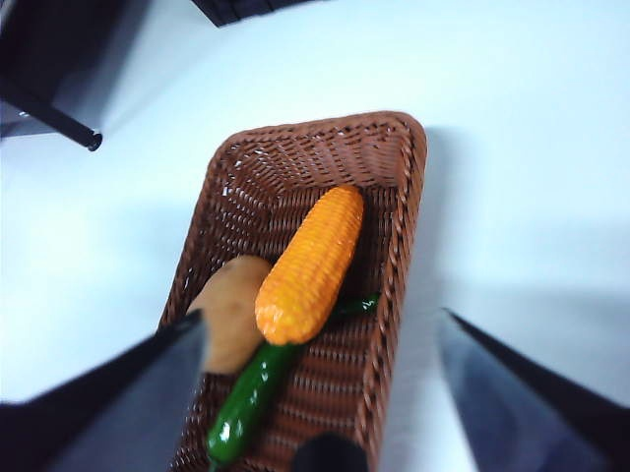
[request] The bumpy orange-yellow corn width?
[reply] About 44mm
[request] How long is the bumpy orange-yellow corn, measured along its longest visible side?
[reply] About 130mm
